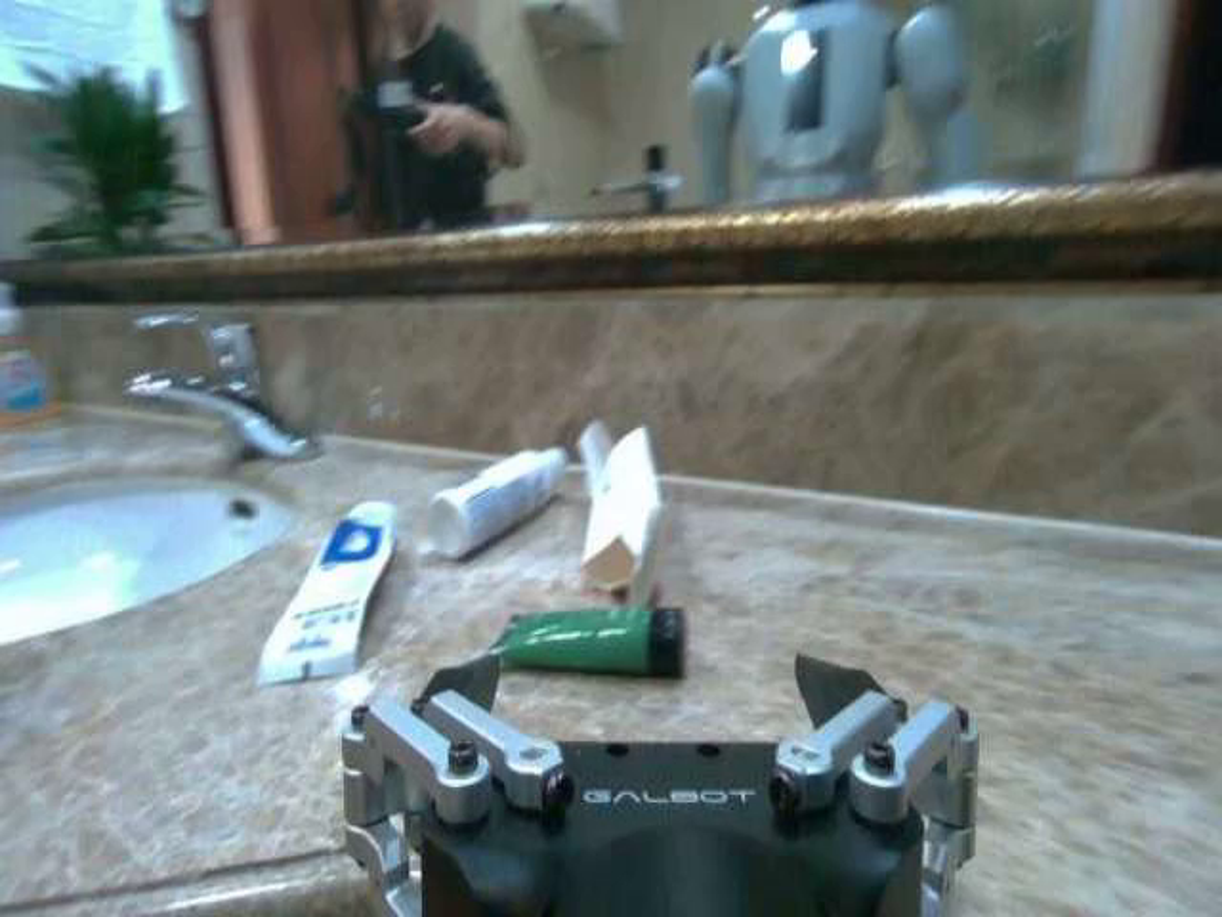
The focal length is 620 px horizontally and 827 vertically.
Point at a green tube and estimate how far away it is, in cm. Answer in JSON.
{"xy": [617, 640], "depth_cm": 31.2}
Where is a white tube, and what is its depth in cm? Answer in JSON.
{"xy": [468, 514], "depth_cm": 43.6}
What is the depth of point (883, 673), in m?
0.31
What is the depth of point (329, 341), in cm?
74.6
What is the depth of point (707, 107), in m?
1.33
